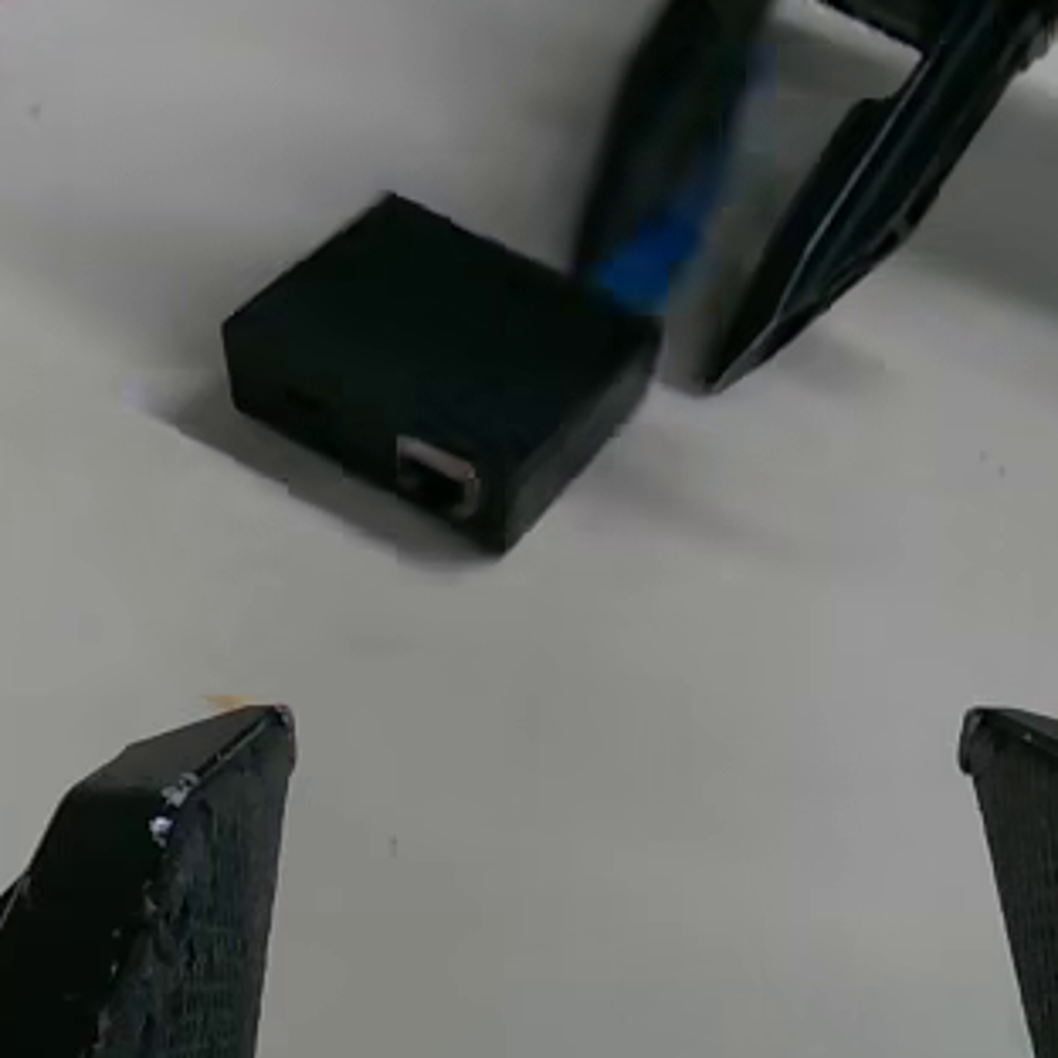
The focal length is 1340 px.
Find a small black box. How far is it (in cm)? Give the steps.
Location: (425, 354)
Endpoints: (284, 276), (595, 449)
Span in pixels = √((595 - 284)² + (449 - 276)²) = 356 px
Actual span ≈ 5.6 cm
Distance = focal length · actual span / span in pixels = 1340 · 5.6 / 356 = 21.1 cm
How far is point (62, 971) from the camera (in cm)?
6.6
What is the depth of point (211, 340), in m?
0.224
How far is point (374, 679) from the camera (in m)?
0.187
